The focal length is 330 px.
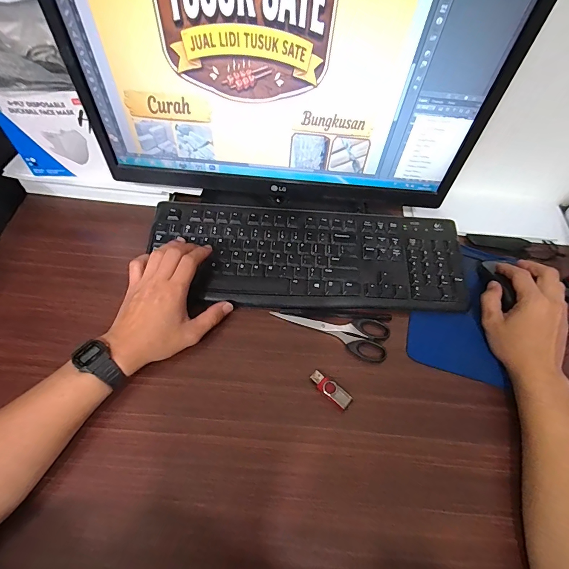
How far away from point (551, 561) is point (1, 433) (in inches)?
19.90

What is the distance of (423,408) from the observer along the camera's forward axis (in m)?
0.383

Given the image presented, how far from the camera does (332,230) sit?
0.487 metres

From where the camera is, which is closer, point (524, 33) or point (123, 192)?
point (524, 33)

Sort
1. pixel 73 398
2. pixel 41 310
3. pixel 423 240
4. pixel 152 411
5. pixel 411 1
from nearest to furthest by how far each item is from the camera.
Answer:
pixel 411 1 → pixel 73 398 → pixel 152 411 → pixel 41 310 → pixel 423 240

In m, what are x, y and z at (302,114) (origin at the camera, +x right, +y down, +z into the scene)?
(0.019, -0.184, 0.374)

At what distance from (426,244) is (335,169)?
174 millimetres

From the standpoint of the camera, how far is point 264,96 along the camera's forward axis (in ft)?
1.188

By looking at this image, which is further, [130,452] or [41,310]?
[41,310]

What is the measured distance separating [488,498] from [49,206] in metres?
0.693

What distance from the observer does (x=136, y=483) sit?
32.6 cm

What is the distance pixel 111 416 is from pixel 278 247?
28.9 centimetres

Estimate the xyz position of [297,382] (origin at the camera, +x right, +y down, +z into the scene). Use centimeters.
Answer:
(1.5, 11.7, 39.0)

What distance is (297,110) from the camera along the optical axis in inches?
14.61

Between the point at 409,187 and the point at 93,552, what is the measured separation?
523mm

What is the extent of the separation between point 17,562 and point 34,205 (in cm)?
45.9

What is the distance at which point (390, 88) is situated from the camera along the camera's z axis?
347 millimetres

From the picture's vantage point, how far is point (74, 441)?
34.1 cm

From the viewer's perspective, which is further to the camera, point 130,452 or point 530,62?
point 530,62

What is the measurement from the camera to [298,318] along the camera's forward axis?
437 mm

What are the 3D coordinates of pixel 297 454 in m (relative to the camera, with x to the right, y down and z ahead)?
(0.014, 0.186, 0.354)

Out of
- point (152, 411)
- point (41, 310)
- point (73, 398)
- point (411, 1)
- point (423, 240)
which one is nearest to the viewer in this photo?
point (411, 1)

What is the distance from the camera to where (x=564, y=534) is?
287mm
